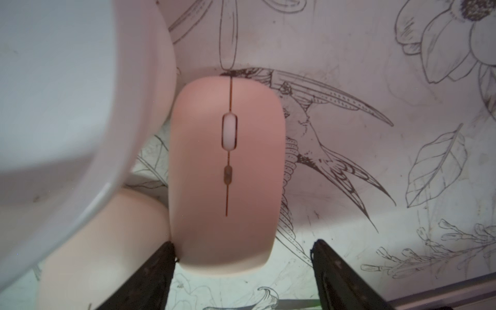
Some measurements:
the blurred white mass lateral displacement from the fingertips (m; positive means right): -0.07
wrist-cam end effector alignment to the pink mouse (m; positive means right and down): (-0.01, -0.04)
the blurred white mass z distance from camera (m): 0.06
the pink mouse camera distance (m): 0.09
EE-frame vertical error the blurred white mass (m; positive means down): -0.07
